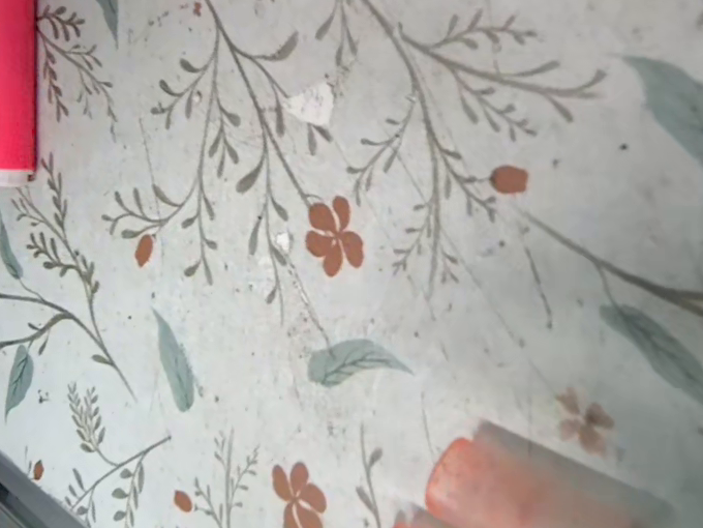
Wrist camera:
depth at point 210,465 (centimeters) = 20.3
distance from point 219,381 to point 82,61 (centimeters) = 11.4
proximity winner point 500,106 vs point 219,381 = point 500,106
